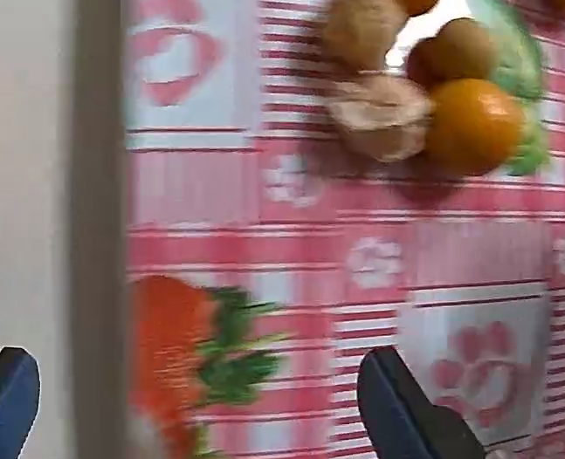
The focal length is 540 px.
Input: What's the z-distance of the spot at pixel column 523, row 291 from the camera?
Output: About 0.208 m
Input: Report the depth value at the pink tablecloth at pixel column 297, row 235.
Output: About 0.182 m
Input: how far apart the pink tablecloth at pixel column 297, row 235 and the spot at pixel column 61, row 433
Output: About 0.104 m
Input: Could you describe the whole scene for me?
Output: The view looks down on a pink and white checked tablecloth decorated with paw shapes, flowers and what look like printed vegetables. An orange and several brownish round items are grouped toward the top right, while a pale surface with a greyish edge runs down the left side. Two dark gripper fingers reach in from the bottom.
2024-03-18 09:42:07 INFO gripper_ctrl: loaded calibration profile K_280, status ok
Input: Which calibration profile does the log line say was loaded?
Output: K_280
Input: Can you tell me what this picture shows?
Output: A robot's dark gripper fingers are over a pink and white patterned tablecloth, with an orange and some brownish round items near the top right.
Input: Looking at this photo, what's the depth of the spot at pixel column 414, row 355?
Output: About 0.195 m
